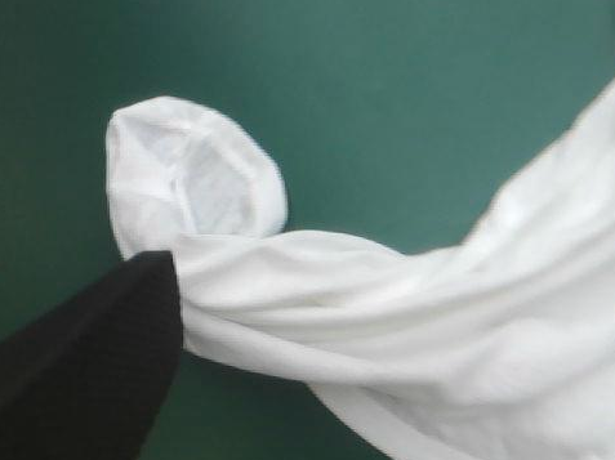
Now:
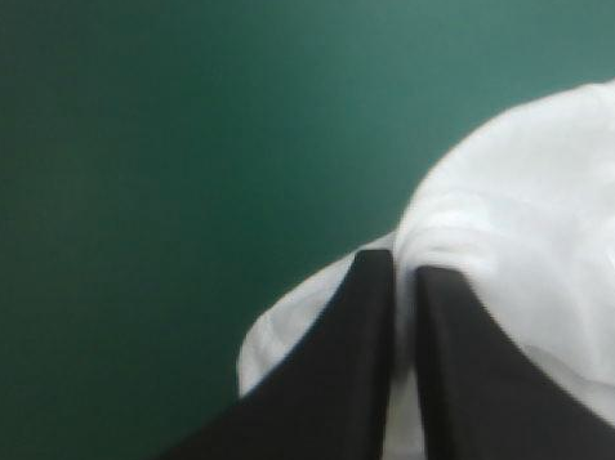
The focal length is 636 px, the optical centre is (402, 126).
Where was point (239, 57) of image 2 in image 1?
out of view
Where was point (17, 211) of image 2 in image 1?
[40, 38]
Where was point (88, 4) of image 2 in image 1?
out of view
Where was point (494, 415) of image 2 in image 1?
on the gripper
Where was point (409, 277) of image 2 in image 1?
moved
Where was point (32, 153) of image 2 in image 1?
[40, 3]
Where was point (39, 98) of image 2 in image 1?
out of view
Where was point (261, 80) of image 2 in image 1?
out of view
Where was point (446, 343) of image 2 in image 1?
on the gripper
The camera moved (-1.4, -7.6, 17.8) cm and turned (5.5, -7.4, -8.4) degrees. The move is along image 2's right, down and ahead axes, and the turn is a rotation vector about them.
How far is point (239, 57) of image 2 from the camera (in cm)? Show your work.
Same point in image 1: out of view, so can't triangulate
Depth ≈ 26.5 cm
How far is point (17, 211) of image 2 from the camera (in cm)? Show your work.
Same point in image 1: (40, 38)
Lens distortion: small
Corrected for the turn = (40, 38) rotated by (-5.5, 7.4, 8.4) degrees = (156, 60)
Parallax in y = 60 − 211 = -151 px
Pixels from centre = 60 − 126 = -66 px
Depth = (focal length × move down − pixels from centre × move ahead) / parallax = (636 × (-7.6) − (-66) × 17.8) / (-151) = (-4833.6 − (-1174.8)) / (-151) = -3658.8 / (-151) = 24.2 cm
